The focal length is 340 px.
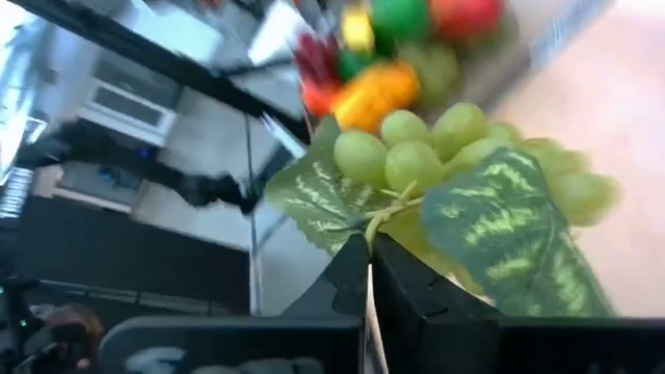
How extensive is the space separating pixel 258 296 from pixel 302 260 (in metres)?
0.585

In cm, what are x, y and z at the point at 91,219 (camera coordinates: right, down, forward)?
(-145.8, 18.4, 200.9)

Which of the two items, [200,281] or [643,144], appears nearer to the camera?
[643,144]

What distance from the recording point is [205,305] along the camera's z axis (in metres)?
2.132

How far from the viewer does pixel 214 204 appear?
0.788 metres

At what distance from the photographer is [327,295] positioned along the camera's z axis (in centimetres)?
6.5

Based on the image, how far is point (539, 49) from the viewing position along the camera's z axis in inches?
14.39

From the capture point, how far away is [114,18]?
0.526 metres

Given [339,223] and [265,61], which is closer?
[339,223]

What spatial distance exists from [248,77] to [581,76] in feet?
1.637

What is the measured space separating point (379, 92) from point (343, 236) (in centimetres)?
31.2

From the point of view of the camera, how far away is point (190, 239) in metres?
2.393

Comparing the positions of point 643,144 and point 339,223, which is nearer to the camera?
point 339,223

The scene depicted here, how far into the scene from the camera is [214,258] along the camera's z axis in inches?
95.61

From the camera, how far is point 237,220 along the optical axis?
10.335 ft

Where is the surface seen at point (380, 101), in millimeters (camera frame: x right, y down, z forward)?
(57, -105, 403)

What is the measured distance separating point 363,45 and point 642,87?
0.259 m
